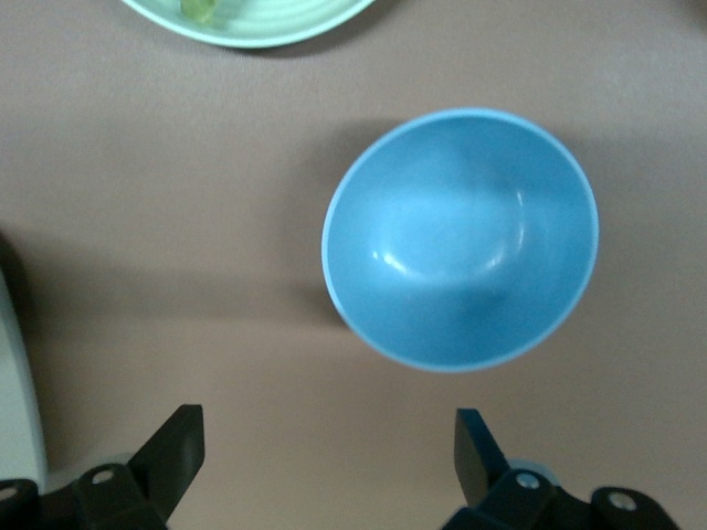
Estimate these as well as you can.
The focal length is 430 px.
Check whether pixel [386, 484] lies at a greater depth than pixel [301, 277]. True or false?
True

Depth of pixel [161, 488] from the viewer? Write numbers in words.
Twelve centimetres

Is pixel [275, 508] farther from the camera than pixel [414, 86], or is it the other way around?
Pixel [275, 508]

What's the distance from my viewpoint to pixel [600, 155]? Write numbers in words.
Twenty-four centimetres

